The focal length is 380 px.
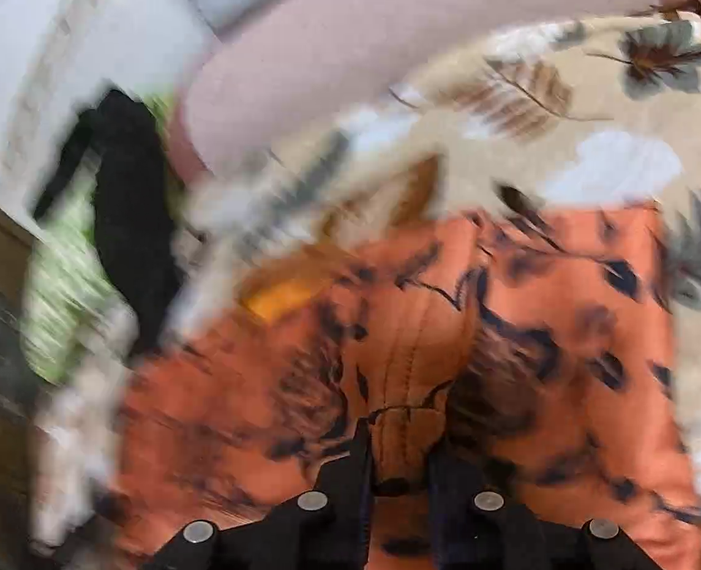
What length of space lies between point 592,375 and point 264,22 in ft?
1.754

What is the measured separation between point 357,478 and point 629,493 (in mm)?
113

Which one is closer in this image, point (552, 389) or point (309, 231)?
point (552, 389)

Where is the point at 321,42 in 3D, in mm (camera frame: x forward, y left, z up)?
(377, 43, 285)

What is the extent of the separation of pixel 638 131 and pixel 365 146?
0.251 metres

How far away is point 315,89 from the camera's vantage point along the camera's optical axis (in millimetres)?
406

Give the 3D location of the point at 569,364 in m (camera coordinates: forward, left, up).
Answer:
(0.150, -0.100, -0.035)

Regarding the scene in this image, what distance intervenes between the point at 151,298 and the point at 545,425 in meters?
0.464

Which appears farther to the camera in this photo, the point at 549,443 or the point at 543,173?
the point at 543,173

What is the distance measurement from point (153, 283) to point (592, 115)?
514 mm

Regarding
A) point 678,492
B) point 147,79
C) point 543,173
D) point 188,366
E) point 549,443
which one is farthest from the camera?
point 147,79

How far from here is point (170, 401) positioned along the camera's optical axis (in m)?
0.304

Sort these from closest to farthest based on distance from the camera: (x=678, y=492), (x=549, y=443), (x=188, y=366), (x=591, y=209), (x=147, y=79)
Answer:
(x=678, y=492), (x=549, y=443), (x=591, y=209), (x=188, y=366), (x=147, y=79)

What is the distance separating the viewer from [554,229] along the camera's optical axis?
0.194 m

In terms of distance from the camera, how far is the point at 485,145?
28.4 centimetres

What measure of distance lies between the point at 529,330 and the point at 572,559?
131mm

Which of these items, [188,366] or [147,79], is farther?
[147,79]

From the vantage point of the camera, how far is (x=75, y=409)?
53.8 cm

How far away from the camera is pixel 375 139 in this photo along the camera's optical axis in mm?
357

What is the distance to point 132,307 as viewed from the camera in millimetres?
465

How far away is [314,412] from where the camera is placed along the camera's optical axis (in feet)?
0.720

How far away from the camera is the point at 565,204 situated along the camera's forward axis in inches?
8.53

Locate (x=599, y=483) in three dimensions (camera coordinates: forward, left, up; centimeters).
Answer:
(11.4, -10.1, -8.0)
